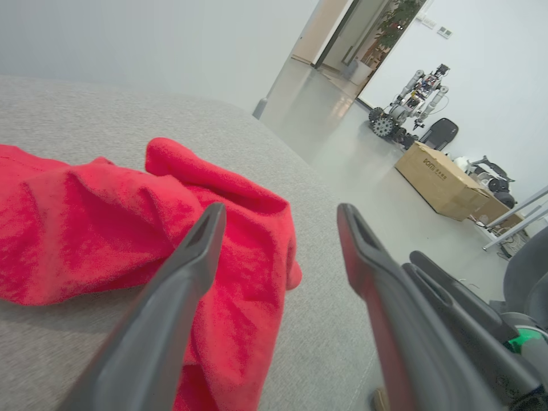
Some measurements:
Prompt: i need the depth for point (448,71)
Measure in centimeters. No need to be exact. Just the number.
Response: 319

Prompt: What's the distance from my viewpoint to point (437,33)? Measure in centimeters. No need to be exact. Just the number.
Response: 321

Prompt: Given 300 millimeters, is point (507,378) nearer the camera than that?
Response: Yes.

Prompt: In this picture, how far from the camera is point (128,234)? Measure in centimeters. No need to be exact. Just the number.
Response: 14

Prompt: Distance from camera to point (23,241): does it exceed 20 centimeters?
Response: No.

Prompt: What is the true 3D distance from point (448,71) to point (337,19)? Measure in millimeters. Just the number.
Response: 1642

